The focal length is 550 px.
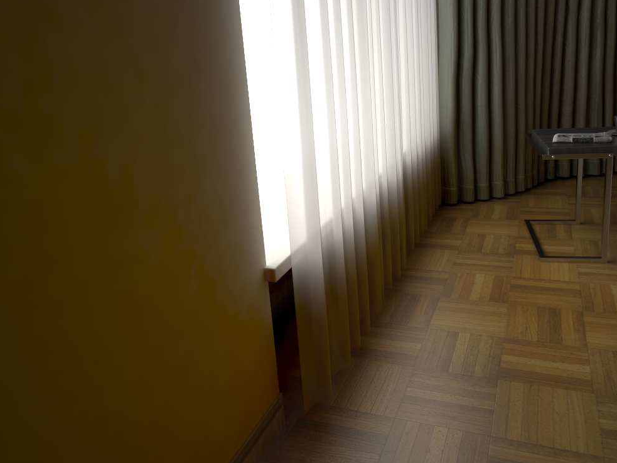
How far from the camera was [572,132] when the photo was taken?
8.77 ft

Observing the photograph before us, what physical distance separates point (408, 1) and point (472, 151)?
1.21 m

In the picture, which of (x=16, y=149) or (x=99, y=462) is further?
(x=99, y=462)

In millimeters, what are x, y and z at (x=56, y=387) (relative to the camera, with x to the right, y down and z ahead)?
(-375, 230, 848)

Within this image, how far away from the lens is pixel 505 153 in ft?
11.2

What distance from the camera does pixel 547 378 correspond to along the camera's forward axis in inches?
67.6

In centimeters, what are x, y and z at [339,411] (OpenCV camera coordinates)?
(9, 52, 165)

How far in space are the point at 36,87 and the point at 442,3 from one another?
2.77 metres

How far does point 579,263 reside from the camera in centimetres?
248

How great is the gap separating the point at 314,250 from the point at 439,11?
217 centimetres

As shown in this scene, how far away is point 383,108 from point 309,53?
2.25 ft

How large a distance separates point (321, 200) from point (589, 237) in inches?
71.2

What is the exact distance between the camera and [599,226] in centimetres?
289

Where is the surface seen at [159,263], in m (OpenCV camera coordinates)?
(-0.28, 0.06, 1.05)

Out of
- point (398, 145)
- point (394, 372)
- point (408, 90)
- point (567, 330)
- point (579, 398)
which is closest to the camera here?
point (579, 398)

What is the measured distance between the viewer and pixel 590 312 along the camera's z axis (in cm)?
207

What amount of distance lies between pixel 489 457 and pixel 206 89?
1.12 metres

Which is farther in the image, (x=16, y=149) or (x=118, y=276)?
(x=118, y=276)

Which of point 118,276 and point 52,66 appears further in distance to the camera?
point 118,276

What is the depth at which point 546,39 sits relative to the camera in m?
3.40

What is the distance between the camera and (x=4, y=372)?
76cm

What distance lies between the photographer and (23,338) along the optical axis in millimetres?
786

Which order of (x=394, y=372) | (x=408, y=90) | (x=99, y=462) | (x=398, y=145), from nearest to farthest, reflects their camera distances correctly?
(x=99, y=462)
(x=394, y=372)
(x=398, y=145)
(x=408, y=90)
